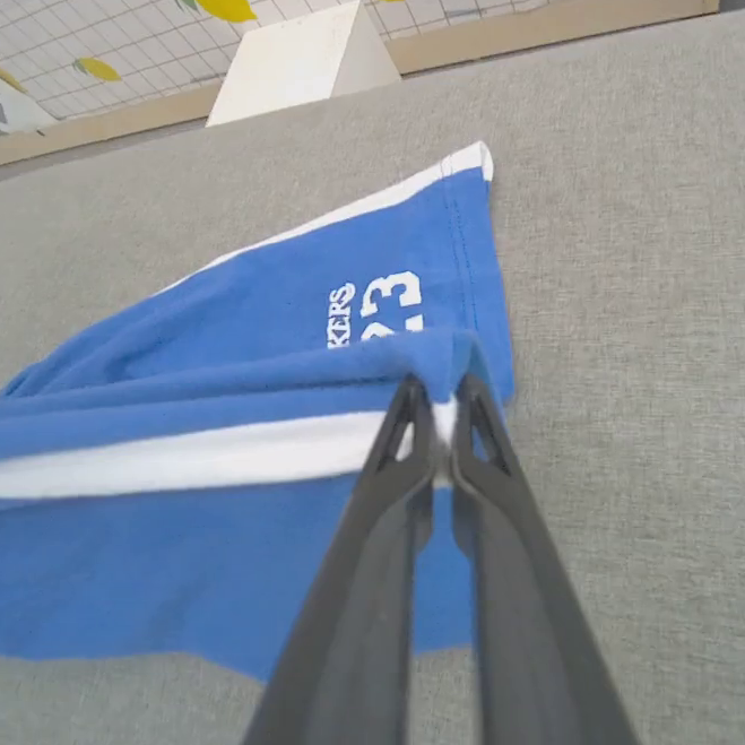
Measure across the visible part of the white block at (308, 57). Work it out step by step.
Real size ≈ 25.2 cm
Edges: (224, 78), (381, 40)
Size in the image = √((381 − 224)² + (78 − 40)²) = 162 px
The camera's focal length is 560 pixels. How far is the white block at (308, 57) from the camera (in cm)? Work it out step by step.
Depth = focal length × real size / size in the image = 560 × 25.2 / 162 = 87.1 cm
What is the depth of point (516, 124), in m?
0.300
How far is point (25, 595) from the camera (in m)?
0.235
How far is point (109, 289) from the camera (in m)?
0.365
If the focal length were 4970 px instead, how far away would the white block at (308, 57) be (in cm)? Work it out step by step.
Depth = focal length × real size / size in the image = 4970 × 25.2 / 162 = 773.1 cm
